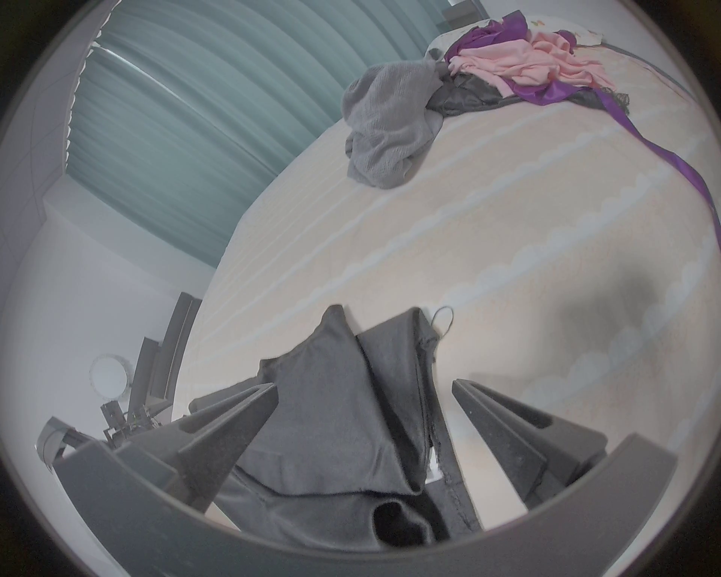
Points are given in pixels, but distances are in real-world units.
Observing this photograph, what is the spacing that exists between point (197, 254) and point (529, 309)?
9.557 ft

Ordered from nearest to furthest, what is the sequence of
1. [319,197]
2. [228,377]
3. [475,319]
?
[475,319]
[228,377]
[319,197]

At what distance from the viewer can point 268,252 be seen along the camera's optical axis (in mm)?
429

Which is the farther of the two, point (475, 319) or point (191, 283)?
point (191, 283)

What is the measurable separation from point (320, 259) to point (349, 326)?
0.389ft

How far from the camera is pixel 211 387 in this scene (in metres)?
0.347

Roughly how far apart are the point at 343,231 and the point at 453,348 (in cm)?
19.6

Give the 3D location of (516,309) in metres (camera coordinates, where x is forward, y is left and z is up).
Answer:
(0.099, -0.095, -0.013)

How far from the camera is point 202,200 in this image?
148.6 centimetres

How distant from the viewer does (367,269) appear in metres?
0.192

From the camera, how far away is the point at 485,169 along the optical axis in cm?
15.2

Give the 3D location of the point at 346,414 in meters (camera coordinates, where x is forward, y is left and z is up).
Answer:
(0.131, 0.010, -0.095)

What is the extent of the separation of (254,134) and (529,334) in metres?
1.775

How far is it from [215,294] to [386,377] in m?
0.856

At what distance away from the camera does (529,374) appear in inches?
3.18

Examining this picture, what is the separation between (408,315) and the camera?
126 mm

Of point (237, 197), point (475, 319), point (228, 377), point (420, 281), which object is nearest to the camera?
point (475, 319)

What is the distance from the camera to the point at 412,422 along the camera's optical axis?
10.1 centimetres

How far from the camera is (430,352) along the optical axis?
0.393 feet

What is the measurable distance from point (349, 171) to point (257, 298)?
0.280 metres

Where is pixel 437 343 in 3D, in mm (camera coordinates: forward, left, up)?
(123, -52, -36)

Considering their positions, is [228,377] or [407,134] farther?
[228,377]

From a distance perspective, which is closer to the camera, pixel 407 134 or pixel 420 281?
pixel 420 281
